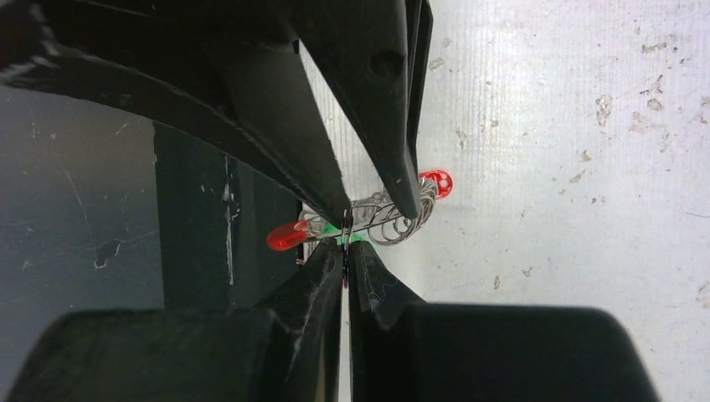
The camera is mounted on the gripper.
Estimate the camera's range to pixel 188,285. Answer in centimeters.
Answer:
Approximately 33.2 centimeters.
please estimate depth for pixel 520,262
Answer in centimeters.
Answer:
Somewhere near 27.8 centimeters.
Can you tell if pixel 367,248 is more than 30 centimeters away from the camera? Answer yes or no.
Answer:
No
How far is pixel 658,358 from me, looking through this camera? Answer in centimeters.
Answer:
26.7 centimeters or so.
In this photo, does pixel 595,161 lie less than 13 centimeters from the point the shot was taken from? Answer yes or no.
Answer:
No
